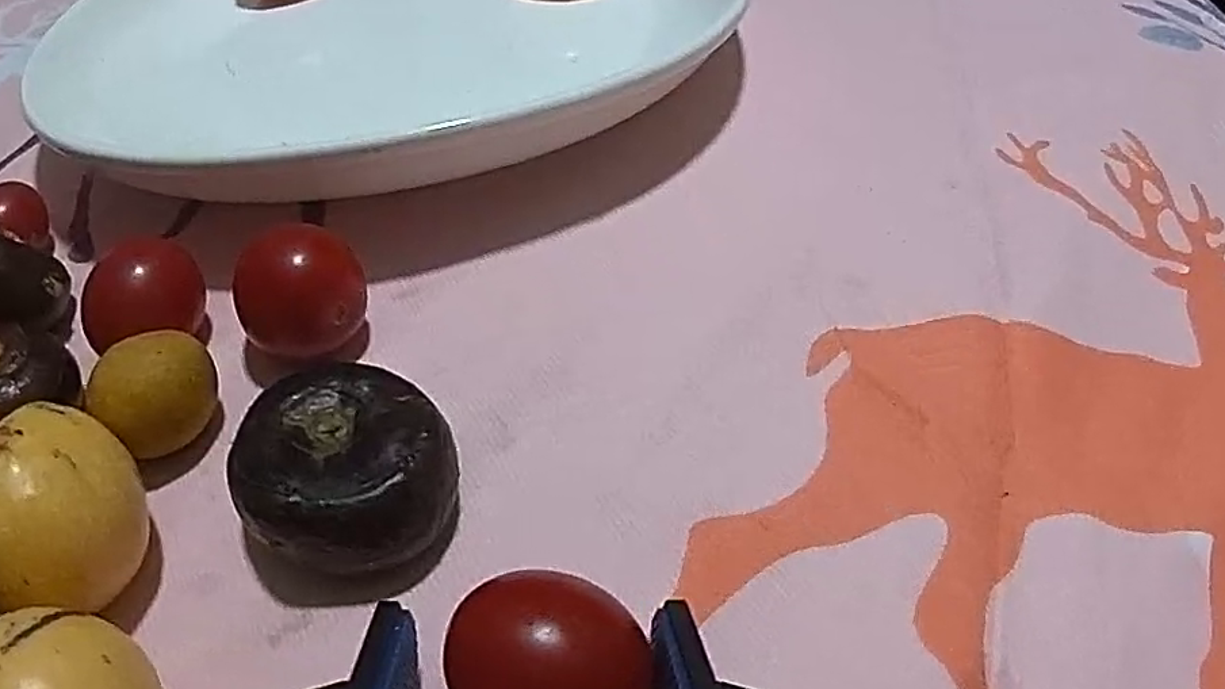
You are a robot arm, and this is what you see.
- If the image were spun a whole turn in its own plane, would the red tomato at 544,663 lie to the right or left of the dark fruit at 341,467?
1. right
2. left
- 1. right
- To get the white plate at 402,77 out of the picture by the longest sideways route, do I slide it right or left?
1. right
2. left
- 1. right
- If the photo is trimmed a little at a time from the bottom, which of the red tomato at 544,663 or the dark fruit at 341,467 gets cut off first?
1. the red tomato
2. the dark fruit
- 1. the red tomato
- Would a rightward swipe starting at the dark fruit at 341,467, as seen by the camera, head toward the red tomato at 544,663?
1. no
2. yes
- 2. yes
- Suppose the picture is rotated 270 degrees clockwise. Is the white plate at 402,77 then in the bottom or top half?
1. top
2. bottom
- 2. bottom
